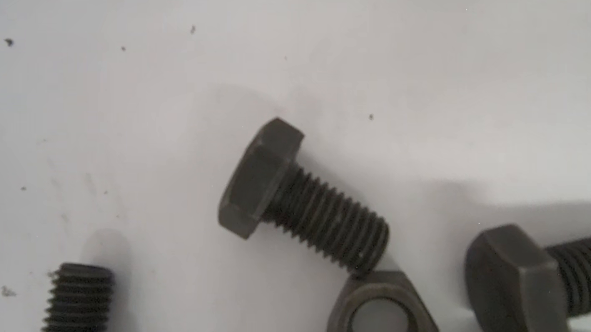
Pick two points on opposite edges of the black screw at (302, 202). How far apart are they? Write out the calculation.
True size: about 3.3 cm
Opposite edges: (238, 164), (384, 250)
Size in the image = sqrt((384 - 238)^2 + (250 - 164)^2) = 169 px
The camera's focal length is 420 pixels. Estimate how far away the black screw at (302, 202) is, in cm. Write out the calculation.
Depth = focal length * true size / size in the image = 420 * 3.3 / 169 = 8.2 cm
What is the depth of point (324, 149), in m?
0.098
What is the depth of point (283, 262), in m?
0.099
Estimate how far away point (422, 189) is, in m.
0.096
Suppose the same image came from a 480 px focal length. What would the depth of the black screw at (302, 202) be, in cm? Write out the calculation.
Depth = focal length * true size / size in the image = 480 * 3.3 / 169 = 9.4 cm
